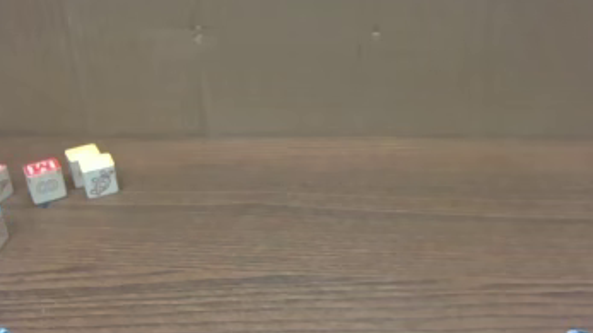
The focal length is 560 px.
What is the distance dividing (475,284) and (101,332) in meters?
0.257

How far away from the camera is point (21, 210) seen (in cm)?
50.3

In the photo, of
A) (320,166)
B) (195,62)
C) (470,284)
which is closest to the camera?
(470,284)

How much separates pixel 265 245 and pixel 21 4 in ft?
1.298

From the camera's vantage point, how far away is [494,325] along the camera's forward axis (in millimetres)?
357

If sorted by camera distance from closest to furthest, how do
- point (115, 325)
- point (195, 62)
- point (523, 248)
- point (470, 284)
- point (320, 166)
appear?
point (115, 325) → point (470, 284) → point (523, 248) → point (320, 166) → point (195, 62)

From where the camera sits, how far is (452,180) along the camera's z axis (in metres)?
0.530

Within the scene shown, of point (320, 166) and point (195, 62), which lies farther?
point (195, 62)

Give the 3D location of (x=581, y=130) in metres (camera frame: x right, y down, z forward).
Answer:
(0.305, -0.038, 0.598)

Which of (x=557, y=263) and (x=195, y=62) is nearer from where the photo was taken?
(x=557, y=263)

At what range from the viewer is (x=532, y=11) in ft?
1.788

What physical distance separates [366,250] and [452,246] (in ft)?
0.219

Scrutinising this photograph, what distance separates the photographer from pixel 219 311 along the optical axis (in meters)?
0.375

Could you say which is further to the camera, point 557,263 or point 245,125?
point 245,125

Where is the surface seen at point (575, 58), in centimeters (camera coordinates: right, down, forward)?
(28.1, -10.9, 56.3)

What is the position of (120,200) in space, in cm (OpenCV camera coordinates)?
(-16.4, 3.2, 51.4)

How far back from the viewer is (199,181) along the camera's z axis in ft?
1.788

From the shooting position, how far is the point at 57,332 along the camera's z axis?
360mm

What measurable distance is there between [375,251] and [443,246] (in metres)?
0.054

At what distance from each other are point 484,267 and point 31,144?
1.710 feet

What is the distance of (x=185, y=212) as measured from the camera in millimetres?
491

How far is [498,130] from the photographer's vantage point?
60.6cm

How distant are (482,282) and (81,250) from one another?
310mm
